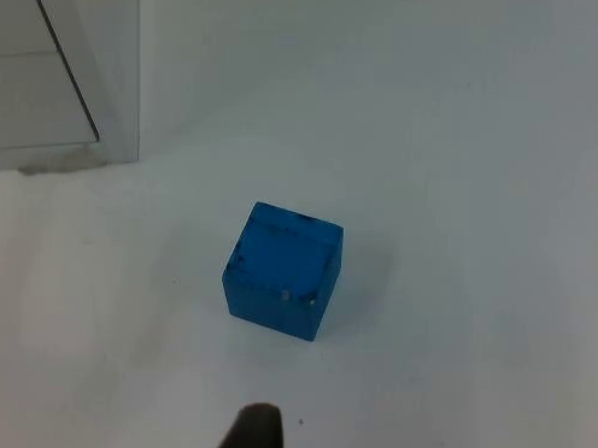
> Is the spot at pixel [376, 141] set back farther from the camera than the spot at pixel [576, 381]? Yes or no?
yes
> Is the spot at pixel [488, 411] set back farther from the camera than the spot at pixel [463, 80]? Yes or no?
no
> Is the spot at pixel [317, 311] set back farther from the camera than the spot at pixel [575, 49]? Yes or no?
no
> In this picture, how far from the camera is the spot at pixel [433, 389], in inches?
around 15.3 inches
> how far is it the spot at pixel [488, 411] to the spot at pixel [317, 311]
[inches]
around 4.1 inches
